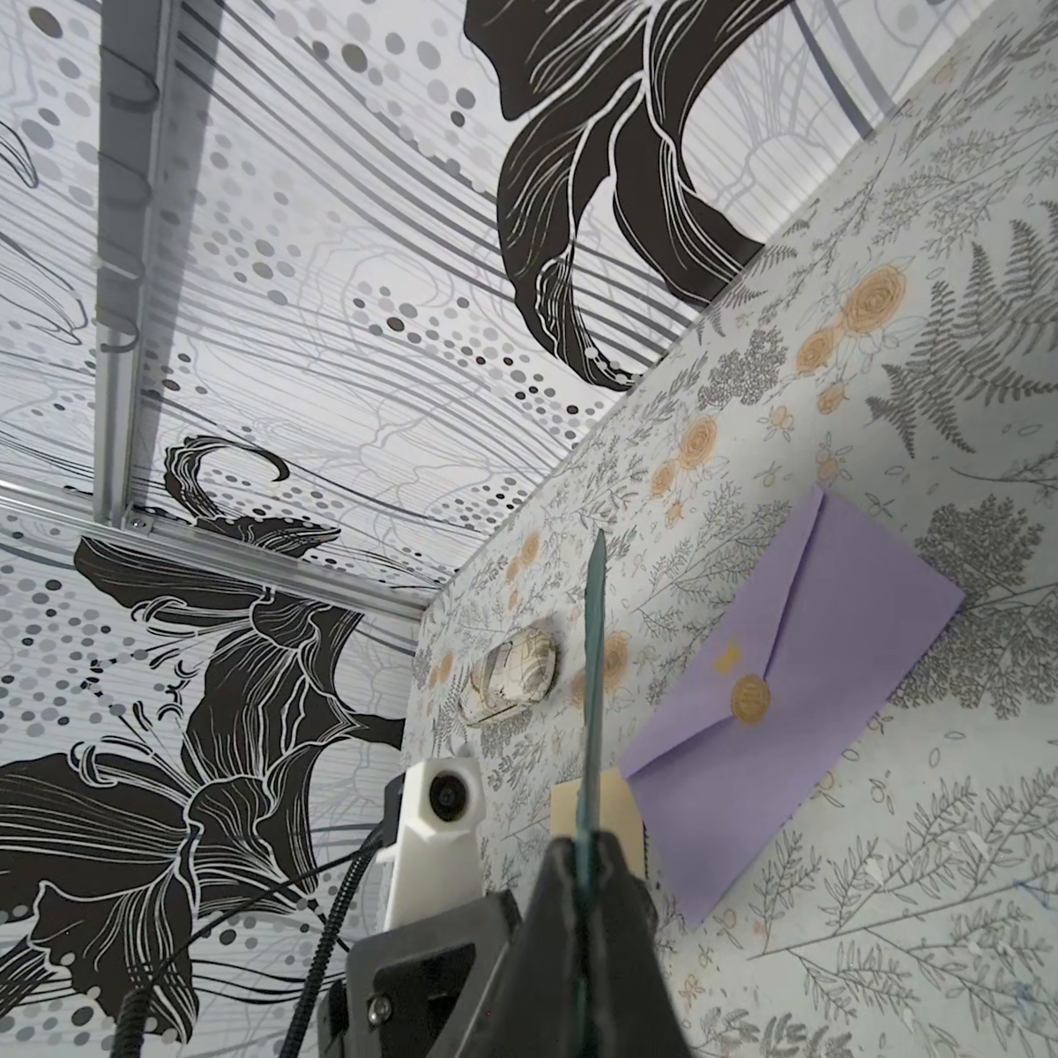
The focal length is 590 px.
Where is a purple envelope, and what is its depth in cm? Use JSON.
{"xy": [839, 611], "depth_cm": 30.5}
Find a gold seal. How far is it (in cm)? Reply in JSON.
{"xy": [751, 696], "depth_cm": 33.7}
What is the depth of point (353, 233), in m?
0.49
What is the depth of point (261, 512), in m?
0.78
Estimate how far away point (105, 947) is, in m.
0.61
